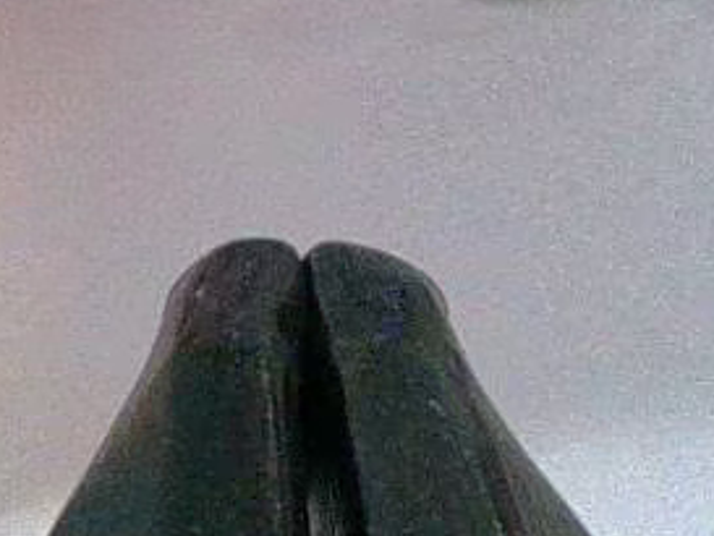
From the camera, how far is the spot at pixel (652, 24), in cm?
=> 35 cm, roughly.
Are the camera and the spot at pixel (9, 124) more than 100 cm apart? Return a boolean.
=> False
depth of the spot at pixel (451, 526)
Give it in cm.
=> Roughly 6 cm.
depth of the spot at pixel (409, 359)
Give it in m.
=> I'd estimate 0.07 m.
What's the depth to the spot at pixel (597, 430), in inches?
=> 9 in, roughly.
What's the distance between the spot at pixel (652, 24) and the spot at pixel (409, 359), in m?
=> Somewhere around 0.30 m.
